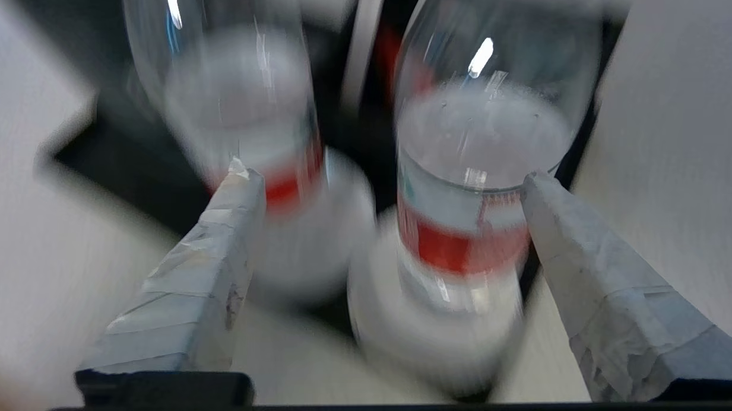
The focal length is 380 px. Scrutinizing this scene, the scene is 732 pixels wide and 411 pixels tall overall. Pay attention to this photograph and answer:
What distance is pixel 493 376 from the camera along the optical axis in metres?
0.200

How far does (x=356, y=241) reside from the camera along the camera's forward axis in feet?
0.696

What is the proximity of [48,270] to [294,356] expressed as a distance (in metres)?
0.155

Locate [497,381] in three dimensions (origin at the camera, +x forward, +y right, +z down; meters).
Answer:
(0.200, 0.069, 0.093)

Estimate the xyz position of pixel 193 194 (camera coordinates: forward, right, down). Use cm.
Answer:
(23.7, -10.7, -0.7)

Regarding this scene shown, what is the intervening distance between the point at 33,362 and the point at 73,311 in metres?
0.029

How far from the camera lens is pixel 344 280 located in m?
0.208

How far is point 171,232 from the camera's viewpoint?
0.228m

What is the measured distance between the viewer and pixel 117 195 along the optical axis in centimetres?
23.9

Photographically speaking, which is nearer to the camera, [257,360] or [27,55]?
[257,360]

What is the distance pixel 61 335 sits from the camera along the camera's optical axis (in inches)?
7.90

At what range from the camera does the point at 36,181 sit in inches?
9.81

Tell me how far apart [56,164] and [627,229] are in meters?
0.371

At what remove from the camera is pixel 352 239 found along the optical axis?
0.696ft

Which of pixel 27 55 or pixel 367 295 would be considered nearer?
pixel 367 295

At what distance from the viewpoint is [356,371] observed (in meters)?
0.190

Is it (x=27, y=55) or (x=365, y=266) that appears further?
(x=27, y=55)

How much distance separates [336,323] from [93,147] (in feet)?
0.675

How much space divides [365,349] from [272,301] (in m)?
0.056

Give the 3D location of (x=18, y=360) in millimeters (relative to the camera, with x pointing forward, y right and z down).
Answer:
(195, -181, 81)
